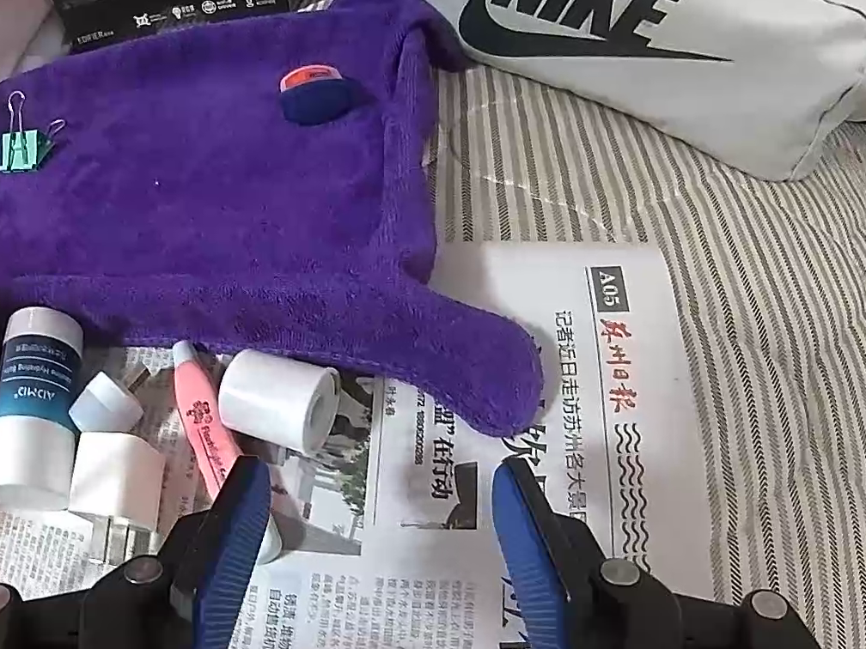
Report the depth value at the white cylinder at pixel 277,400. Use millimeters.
154 mm.
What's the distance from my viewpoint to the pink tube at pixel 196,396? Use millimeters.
Roughly 175 mm from the viewpoint.
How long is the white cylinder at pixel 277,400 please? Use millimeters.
close to 37 mm
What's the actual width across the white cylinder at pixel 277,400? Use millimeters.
Looks like 26 mm.
